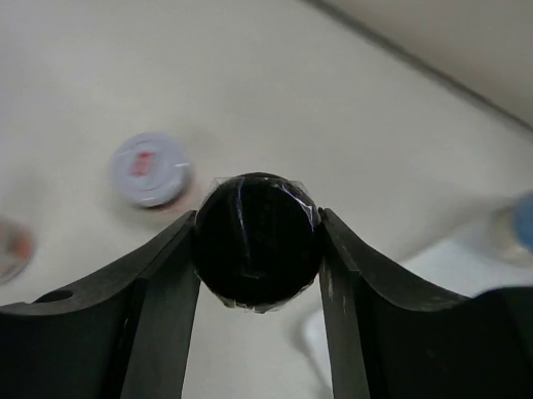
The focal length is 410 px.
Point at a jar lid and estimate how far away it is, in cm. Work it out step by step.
Location: (151, 170)
Opposite edges: (112, 170), (190, 170)
Size in the image = 190 - 112 = 78 px
Physical size ≈ 6.1 cm
Distance = focal length * physical size / size in the image = 410 * 6.1 / 78 = 32.1 cm
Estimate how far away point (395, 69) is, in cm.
47.0
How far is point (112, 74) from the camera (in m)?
0.471
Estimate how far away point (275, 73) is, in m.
0.468
